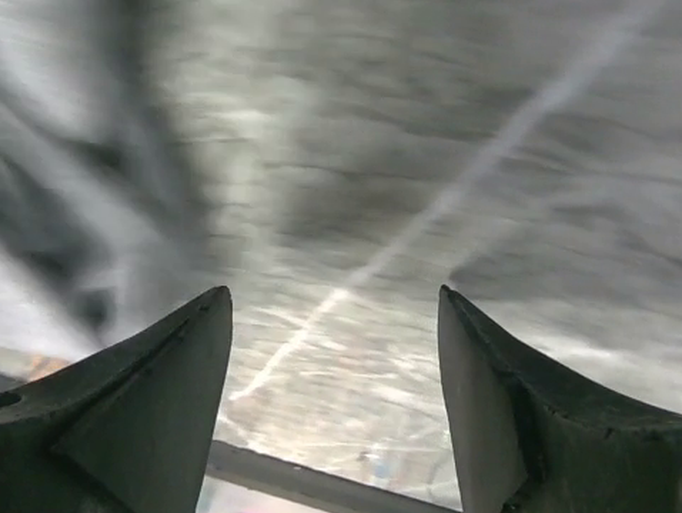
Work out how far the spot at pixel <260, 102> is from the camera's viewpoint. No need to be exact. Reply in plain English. Looks like 11 cm.
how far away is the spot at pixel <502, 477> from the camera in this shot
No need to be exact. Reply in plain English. I'd say 8 cm.
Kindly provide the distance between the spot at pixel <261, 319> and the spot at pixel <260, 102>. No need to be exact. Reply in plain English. ~10 cm
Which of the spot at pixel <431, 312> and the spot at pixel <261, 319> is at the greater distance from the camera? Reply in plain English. The spot at pixel <261, 319>.
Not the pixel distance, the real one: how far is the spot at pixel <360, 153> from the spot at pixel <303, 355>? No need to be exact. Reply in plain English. approx 12 cm
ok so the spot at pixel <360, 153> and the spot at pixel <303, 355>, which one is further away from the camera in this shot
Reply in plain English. That's the spot at pixel <303, 355>.
